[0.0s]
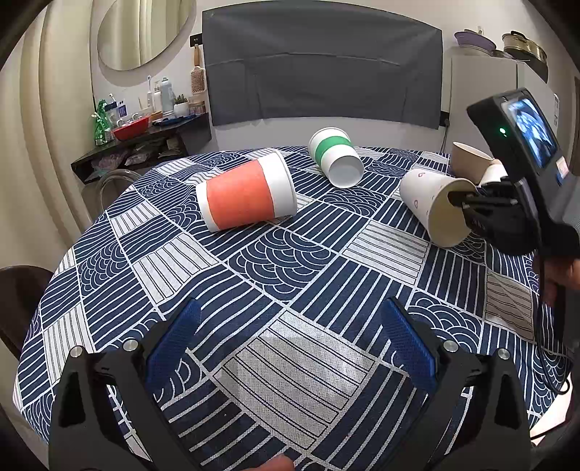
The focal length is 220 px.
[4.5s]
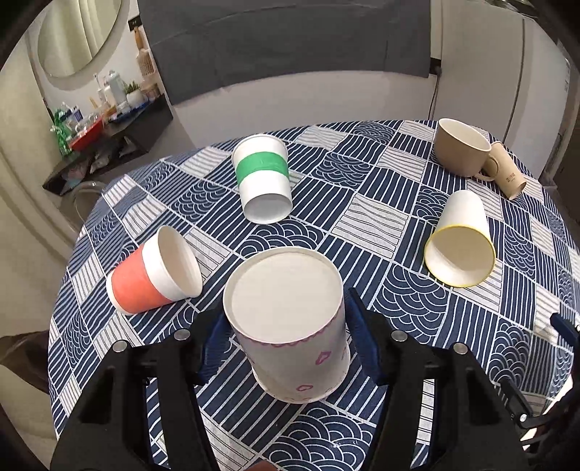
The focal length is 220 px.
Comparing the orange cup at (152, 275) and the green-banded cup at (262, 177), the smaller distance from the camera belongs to the orange cup.
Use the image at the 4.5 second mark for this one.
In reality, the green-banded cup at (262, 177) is 2 inches wide.
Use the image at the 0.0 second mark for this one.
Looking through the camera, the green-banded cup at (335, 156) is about 11 inches away.
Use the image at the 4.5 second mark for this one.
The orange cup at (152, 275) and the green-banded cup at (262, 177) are 6 inches apart.
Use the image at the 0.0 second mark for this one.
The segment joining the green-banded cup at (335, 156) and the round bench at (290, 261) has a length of 6 inches.
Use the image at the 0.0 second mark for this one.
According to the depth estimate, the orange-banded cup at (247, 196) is 8 inches from the camera.
